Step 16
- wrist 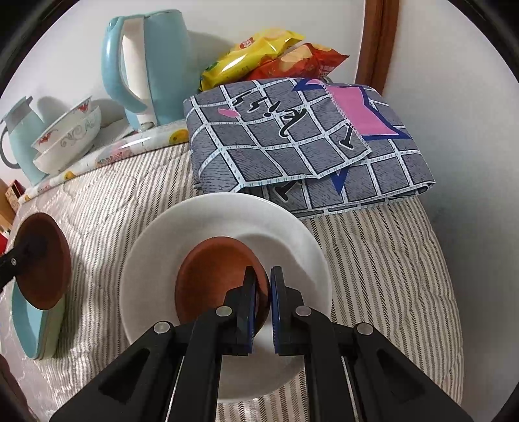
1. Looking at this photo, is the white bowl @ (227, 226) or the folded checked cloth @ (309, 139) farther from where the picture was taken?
the folded checked cloth
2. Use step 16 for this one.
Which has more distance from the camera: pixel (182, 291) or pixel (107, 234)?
pixel (107, 234)
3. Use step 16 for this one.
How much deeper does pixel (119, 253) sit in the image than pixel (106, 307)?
3.1 cm
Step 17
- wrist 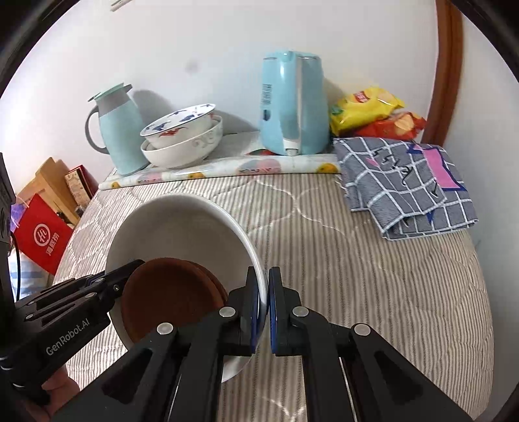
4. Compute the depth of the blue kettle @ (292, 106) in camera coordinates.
25.0 cm
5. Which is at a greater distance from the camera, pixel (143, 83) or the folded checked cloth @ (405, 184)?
pixel (143, 83)
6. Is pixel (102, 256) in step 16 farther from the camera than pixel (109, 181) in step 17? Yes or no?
no
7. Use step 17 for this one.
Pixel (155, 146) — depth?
34.5 cm
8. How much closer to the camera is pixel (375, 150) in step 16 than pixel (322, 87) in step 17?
11.1 cm
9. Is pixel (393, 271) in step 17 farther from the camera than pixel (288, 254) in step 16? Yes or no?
yes
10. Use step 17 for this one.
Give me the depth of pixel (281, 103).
25.1 cm
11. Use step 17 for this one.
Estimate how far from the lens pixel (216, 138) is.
37.5 cm
